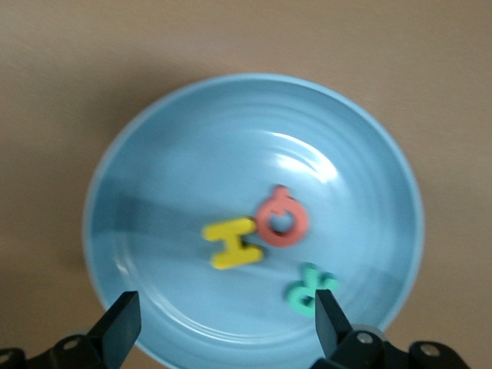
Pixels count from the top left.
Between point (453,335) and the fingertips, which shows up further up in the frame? The fingertips.
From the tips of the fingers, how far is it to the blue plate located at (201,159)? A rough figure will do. Approximately 8 cm.
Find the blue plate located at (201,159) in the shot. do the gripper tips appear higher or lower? Lower.
